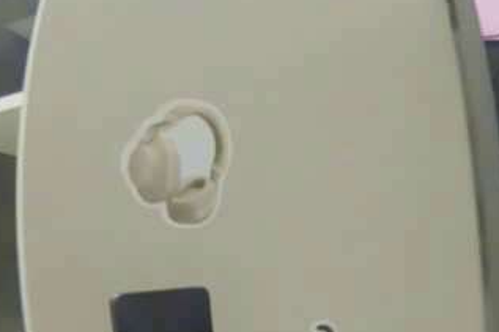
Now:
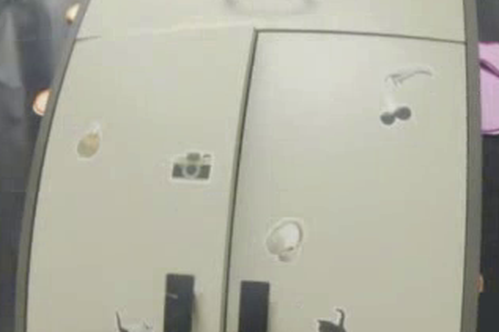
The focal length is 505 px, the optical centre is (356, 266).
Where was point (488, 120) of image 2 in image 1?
[489, 23]
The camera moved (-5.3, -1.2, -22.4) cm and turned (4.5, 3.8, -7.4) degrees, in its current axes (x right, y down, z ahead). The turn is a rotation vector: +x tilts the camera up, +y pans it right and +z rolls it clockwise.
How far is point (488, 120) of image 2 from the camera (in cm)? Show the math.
Match in image 1: (489, 23)
Lens distortion: too large to triangulate
Depth ≈ 93.3 cm
